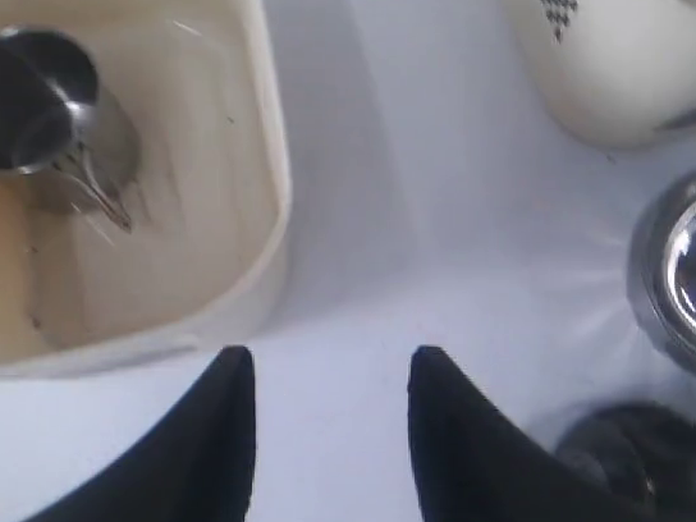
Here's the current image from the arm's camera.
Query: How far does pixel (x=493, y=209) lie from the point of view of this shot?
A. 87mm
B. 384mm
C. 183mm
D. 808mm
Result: B
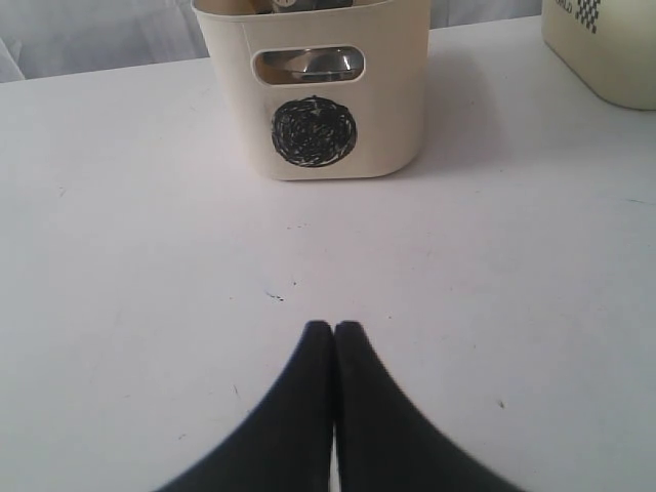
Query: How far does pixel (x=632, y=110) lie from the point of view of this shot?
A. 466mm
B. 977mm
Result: A
